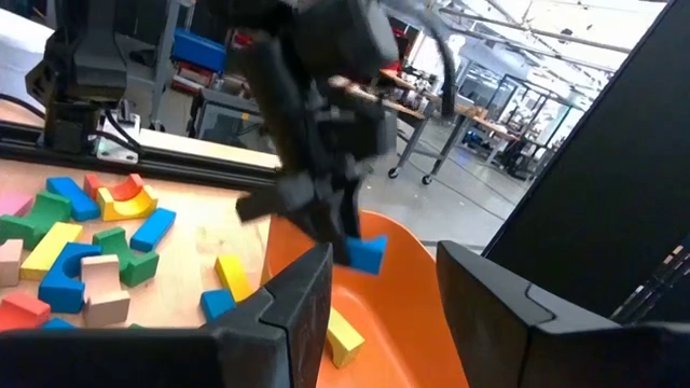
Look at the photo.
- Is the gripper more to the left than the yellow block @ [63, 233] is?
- no
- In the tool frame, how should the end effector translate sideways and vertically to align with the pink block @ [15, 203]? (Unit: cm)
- left 35 centimeters, then down 8 centimeters
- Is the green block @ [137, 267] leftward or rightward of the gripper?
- left
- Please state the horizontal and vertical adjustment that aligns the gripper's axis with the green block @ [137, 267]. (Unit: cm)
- left 22 centimeters, then down 13 centimeters
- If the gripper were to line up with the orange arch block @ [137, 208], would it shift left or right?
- left
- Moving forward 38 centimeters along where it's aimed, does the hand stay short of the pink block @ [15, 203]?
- no
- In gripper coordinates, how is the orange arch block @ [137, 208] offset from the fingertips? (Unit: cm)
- left 27 centimeters, then down 11 centimeters, then forward 31 centimeters
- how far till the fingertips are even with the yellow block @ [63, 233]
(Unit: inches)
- 8 inches
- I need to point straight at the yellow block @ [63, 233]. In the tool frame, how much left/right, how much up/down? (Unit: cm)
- left 30 centimeters, then down 10 centimeters
